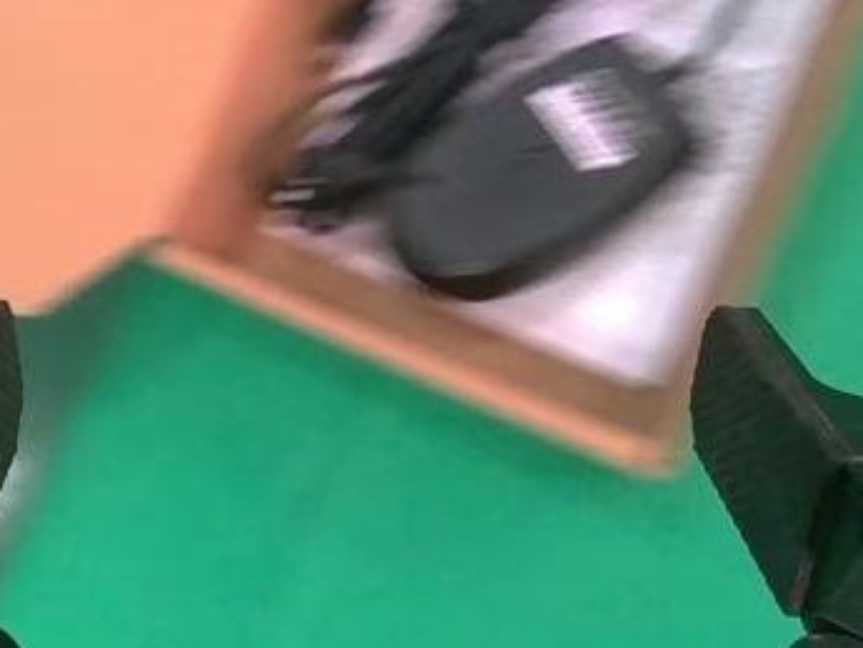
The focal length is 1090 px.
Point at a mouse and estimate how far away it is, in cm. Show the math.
Location: (549, 173)
Endpoints: (401, 259), (668, 87)
Size in pixels = √((668 − 401)² + (259 − 87)²) = 318 px
Actual size ≈ 10.0 cm
Depth = focal length × actual size / size in pixels = 1090 × 10.0 / 318 = 34.3 cm
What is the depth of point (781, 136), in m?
0.325
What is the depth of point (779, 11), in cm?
33.7
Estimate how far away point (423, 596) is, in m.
0.358
